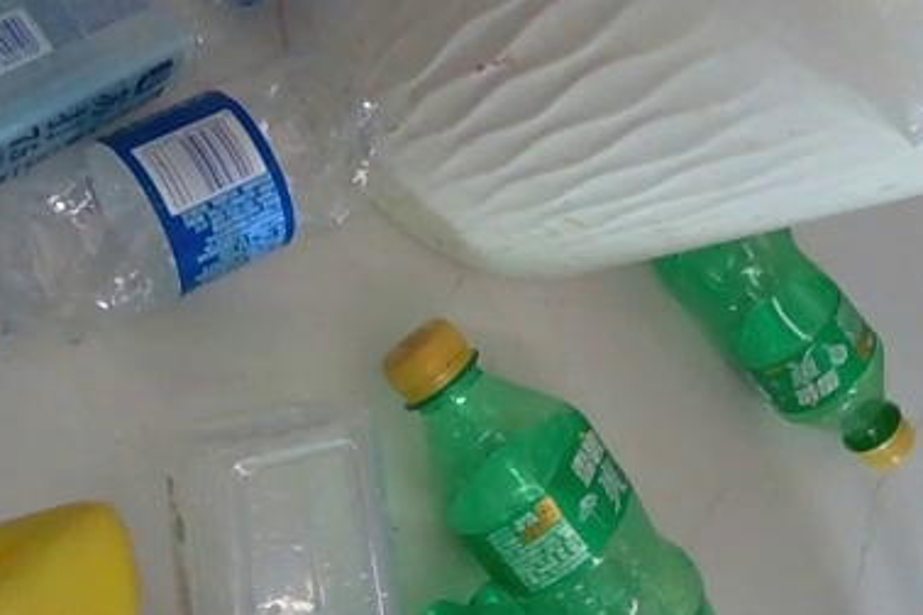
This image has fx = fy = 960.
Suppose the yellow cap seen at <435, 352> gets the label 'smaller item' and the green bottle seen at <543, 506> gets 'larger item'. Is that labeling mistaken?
No.

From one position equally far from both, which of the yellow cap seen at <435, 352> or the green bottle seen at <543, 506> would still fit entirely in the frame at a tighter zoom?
The yellow cap.

